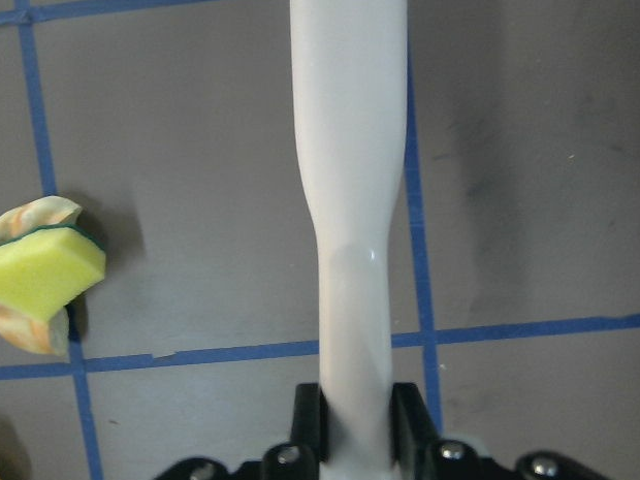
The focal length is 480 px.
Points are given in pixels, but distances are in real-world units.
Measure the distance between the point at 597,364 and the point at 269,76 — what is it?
287mm

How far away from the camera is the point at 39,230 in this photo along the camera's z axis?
291 millimetres

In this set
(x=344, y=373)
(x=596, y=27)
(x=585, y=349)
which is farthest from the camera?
(x=585, y=349)

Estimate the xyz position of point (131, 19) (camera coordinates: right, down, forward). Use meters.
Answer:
(-0.121, -0.142, 0.307)

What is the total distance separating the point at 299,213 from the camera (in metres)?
0.316

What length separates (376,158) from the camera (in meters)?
0.161

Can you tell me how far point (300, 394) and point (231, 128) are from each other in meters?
0.210

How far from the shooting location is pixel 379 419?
0.150 metres

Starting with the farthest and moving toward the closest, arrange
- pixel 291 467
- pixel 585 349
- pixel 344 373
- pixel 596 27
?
pixel 585 349 → pixel 596 27 → pixel 344 373 → pixel 291 467

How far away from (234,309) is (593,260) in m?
0.238

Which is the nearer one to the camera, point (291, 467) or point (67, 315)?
point (291, 467)

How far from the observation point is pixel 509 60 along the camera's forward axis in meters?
0.298

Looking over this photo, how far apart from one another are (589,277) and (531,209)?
60 mm

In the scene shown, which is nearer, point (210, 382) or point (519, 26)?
point (519, 26)

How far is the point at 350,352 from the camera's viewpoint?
152mm

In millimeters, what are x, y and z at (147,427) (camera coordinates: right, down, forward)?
(-123, 134, 340)

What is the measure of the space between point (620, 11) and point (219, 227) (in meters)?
0.285

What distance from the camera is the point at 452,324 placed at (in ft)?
1.049

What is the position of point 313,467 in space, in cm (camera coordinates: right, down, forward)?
(-0.2, 5.2, 11.0)

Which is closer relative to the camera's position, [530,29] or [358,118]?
[358,118]

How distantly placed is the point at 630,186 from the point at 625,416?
15.5cm

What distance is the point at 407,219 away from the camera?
313 mm

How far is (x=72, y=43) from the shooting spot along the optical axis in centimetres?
31.1
